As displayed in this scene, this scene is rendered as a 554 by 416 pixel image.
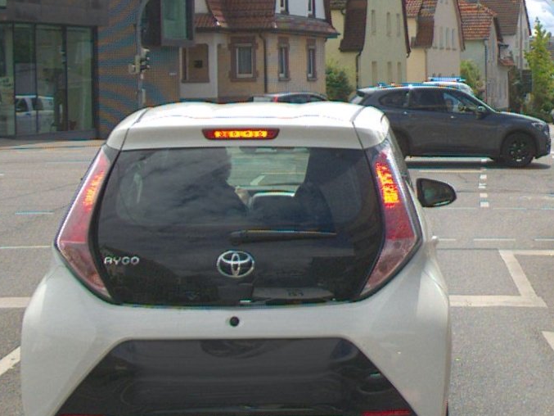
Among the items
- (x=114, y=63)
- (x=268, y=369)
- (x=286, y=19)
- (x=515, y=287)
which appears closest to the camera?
(x=268, y=369)

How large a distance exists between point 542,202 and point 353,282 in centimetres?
1455

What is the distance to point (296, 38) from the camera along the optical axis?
65.2m

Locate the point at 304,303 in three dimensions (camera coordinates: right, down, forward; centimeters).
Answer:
(10, 33, 494)

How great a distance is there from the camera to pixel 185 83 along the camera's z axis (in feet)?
204

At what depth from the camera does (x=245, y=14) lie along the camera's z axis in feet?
204

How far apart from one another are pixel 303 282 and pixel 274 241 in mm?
187

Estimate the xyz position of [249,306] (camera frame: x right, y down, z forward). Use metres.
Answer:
(-0.09, 0.34, 4.84)

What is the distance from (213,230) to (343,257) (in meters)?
0.49

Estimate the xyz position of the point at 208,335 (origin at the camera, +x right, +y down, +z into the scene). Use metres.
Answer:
(-0.24, 0.43, 4.88)

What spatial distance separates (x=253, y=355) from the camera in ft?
16.5

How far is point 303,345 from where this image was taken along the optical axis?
4.89 metres

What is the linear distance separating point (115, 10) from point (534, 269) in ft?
129

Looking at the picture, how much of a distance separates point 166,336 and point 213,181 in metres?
1.02

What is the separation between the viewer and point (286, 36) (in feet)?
210

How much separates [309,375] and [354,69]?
7035cm

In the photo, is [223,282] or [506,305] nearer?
[223,282]

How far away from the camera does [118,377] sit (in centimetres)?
488

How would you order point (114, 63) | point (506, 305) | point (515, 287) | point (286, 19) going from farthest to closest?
1. point (286, 19)
2. point (114, 63)
3. point (515, 287)
4. point (506, 305)

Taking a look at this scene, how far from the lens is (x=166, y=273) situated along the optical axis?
489 cm

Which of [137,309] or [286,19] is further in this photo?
[286,19]

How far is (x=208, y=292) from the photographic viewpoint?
4.89 m

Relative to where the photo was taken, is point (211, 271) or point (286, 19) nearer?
point (211, 271)
